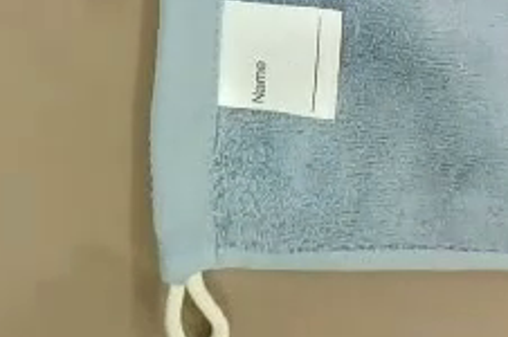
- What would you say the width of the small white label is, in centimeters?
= 3.6
